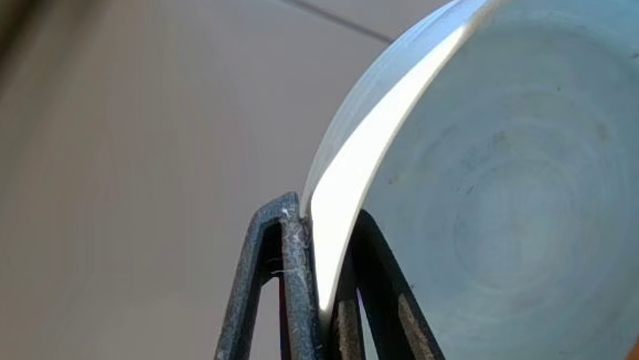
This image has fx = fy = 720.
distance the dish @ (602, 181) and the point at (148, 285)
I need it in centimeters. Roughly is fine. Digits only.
17
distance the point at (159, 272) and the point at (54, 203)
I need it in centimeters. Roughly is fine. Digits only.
5
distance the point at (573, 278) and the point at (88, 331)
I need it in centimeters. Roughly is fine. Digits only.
17
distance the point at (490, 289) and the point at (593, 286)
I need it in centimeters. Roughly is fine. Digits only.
3
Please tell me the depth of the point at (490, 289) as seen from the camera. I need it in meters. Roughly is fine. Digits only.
0.18
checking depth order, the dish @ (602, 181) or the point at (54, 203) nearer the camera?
dish @ (602, 181)
